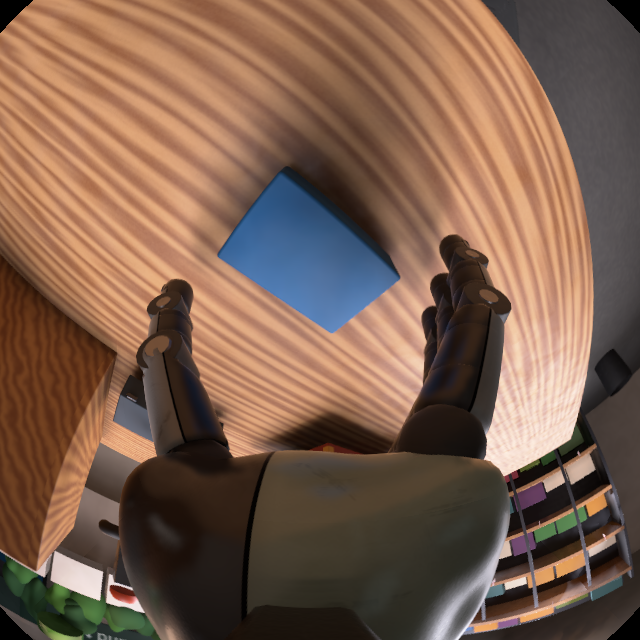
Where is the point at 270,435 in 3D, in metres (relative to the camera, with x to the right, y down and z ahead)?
(-0.071, 0.165, 0.341)

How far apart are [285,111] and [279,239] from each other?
75mm

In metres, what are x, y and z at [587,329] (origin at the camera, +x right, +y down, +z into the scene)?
(0.367, 0.013, 0.219)

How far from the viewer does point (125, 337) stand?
21.6 cm

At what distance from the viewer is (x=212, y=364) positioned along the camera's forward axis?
239 millimetres

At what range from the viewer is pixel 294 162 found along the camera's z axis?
128mm

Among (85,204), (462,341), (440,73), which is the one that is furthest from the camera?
(85,204)

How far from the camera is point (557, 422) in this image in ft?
1.427

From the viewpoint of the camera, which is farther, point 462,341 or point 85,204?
point 85,204

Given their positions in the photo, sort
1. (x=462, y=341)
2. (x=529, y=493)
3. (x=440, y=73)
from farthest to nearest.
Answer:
1. (x=529, y=493)
2. (x=440, y=73)
3. (x=462, y=341)

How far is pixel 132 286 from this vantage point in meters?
0.178

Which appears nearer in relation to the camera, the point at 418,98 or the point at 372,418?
the point at 418,98

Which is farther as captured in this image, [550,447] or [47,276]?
[550,447]

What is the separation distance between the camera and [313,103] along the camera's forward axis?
10.6 centimetres

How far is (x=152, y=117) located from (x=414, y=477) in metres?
0.198

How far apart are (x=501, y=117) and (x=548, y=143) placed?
0.158ft

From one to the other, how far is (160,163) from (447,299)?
182 mm

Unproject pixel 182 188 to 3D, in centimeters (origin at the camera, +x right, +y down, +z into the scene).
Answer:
(-8.7, -8.3, 13.3)

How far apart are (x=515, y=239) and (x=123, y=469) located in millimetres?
3473

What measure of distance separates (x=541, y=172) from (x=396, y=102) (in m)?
0.119

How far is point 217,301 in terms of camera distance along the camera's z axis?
0.625ft

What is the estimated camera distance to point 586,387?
78.64 inches

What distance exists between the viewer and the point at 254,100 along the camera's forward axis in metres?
0.103
